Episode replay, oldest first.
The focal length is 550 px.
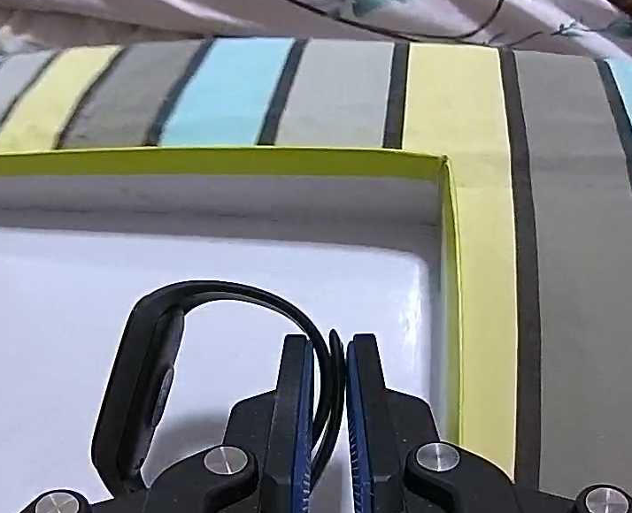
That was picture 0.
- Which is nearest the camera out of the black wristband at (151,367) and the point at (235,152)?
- The black wristband at (151,367) is the nearer one.
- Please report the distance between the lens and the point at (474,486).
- It's about 2.8 inches away.
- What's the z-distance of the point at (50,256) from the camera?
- 8.0 inches, roughly.
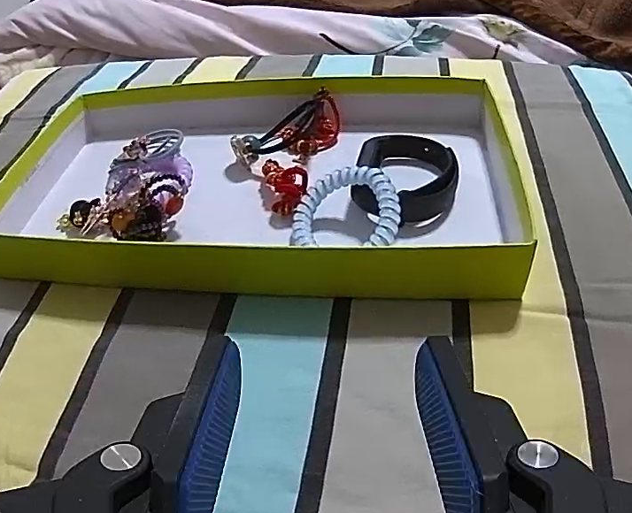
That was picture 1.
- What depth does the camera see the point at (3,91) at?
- Somewhere near 17.6 inches.
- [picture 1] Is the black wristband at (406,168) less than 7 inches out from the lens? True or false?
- false
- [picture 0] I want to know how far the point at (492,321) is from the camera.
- Close to 6.7 inches.
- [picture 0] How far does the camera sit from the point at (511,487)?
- 2.7 inches.
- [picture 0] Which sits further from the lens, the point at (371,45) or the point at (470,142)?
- The point at (371,45), I'd say.
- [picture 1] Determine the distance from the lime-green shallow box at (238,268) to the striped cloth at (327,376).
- About 2.4 inches, straight-line.
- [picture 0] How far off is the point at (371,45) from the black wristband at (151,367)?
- Just about 7.6 inches.
